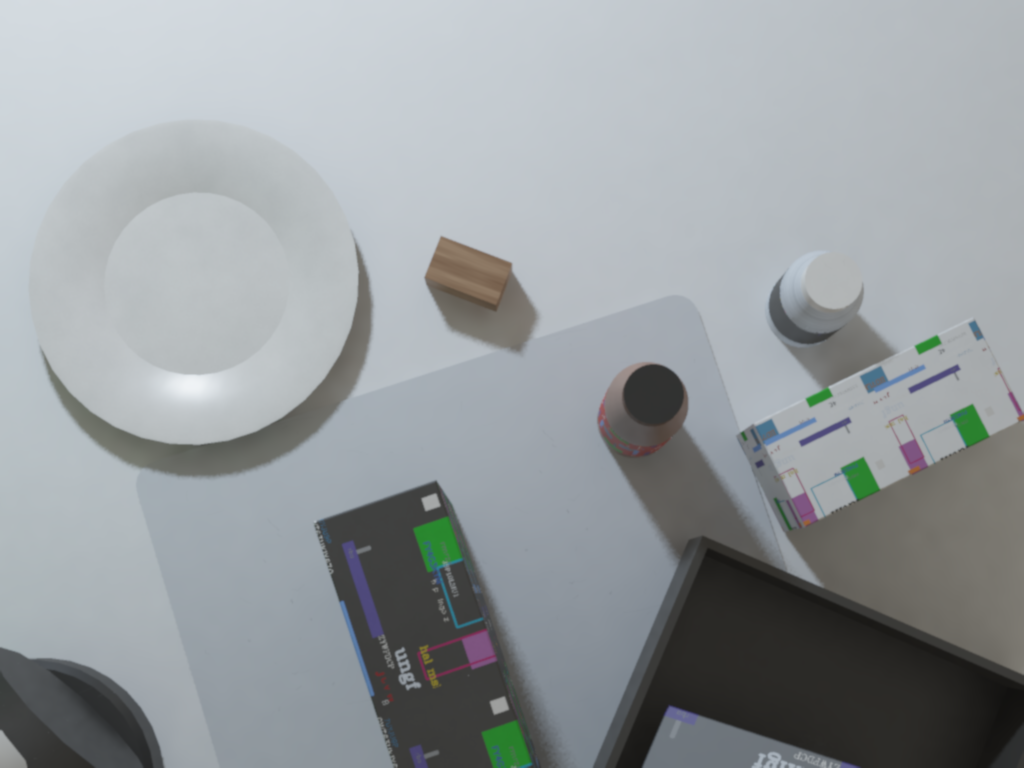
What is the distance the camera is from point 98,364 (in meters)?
1.017

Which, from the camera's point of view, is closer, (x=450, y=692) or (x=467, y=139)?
(x=450, y=692)

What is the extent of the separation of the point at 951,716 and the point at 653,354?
0.262 meters

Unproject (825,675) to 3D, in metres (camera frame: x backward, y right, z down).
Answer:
(-1.005, 0.175, 0.163)

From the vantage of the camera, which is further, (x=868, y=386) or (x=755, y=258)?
(x=755, y=258)

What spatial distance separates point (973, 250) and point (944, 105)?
0.087 m

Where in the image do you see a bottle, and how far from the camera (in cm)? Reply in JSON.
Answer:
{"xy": [642, 409], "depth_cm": 88.6}

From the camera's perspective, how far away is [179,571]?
1015mm

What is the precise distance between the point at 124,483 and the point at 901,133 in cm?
49.1

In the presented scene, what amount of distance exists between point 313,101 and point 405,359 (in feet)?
0.529

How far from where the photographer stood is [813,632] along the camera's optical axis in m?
1.008

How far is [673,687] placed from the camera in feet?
3.295

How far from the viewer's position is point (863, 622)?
0.993 meters

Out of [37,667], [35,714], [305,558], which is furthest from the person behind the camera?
[305,558]

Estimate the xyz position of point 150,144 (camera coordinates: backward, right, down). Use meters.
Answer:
(-1.029, -0.207, -0.137)

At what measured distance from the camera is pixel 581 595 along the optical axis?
101.3 cm

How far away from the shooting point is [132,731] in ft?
3.188

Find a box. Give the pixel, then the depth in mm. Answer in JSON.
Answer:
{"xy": [880, 426], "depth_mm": 947}

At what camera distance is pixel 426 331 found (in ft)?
3.387
